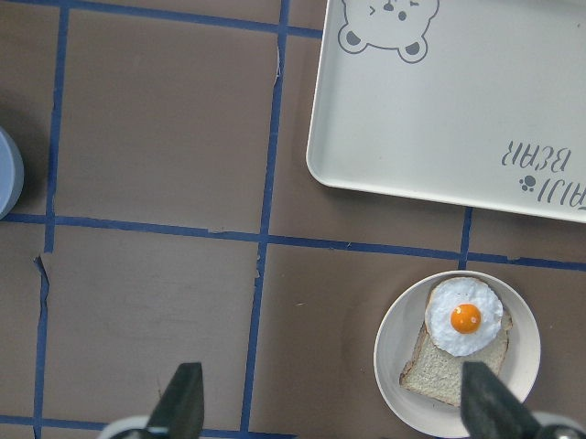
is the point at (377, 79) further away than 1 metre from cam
no
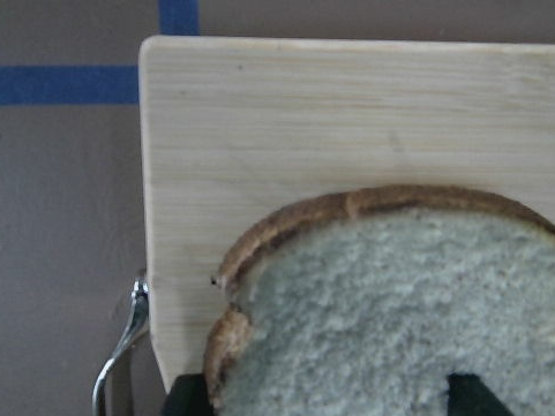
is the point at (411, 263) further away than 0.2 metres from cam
no
